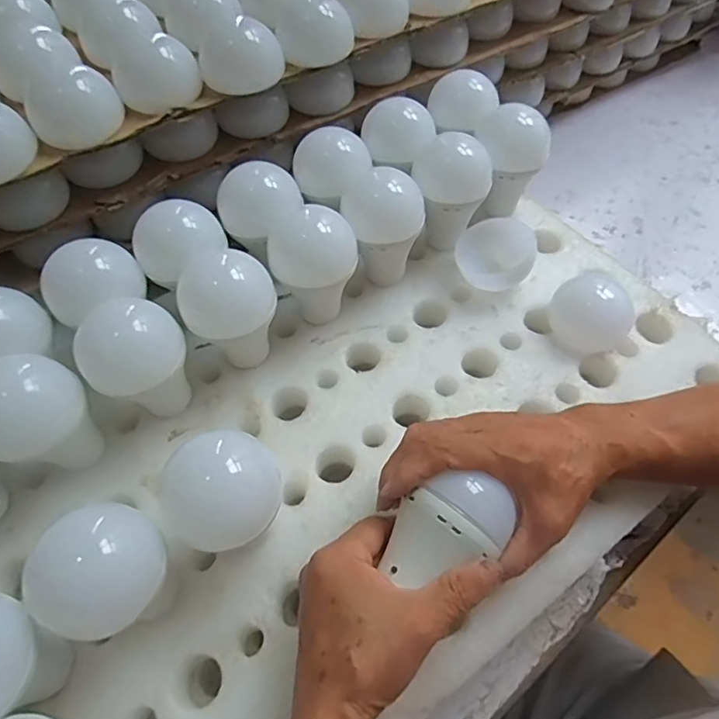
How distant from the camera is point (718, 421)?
353mm

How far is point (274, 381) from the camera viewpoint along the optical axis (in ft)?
1.44

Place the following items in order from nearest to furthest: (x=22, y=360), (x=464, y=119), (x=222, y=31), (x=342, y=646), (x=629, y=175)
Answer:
(x=342, y=646), (x=22, y=360), (x=222, y=31), (x=464, y=119), (x=629, y=175)

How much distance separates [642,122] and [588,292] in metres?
0.42

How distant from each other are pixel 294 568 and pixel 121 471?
14.7cm

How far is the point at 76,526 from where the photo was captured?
29.7 cm

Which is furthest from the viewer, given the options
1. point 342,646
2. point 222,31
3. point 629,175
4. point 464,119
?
point 629,175

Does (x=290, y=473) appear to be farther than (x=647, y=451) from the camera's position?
Yes

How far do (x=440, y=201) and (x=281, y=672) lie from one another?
0.35m

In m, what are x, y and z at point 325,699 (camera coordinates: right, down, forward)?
(-0.016, 0.159, 0.265)

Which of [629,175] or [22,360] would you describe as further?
[629,175]

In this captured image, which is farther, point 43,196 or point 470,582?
point 43,196

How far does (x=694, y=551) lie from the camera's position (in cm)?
112.7

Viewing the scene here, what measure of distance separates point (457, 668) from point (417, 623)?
0.08m

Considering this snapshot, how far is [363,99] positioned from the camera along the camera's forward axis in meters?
0.53

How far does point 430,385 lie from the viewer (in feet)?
1.43

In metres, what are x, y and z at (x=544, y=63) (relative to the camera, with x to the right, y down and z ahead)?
(0.214, -0.341, 0.627)

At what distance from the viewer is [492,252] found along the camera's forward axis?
482mm

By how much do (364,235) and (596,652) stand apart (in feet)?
1.47

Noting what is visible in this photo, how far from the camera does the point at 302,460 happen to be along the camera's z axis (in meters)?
0.40

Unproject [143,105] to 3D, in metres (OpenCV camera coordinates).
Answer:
(-0.167, -0.199, 0.439)

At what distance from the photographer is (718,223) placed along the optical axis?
61.4cm

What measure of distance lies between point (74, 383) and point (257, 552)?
16.3 cm
